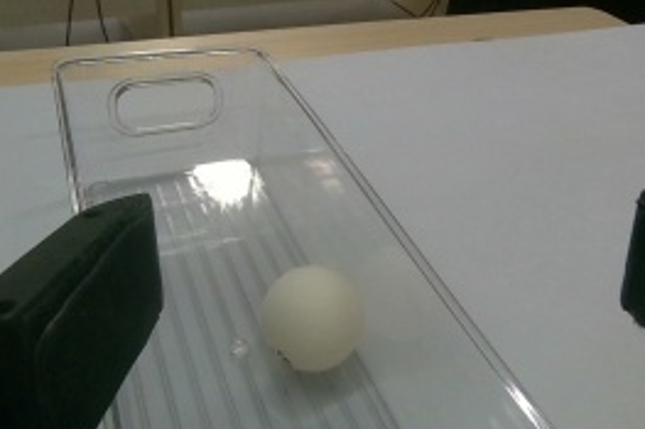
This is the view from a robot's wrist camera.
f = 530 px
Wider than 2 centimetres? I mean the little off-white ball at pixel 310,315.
yes
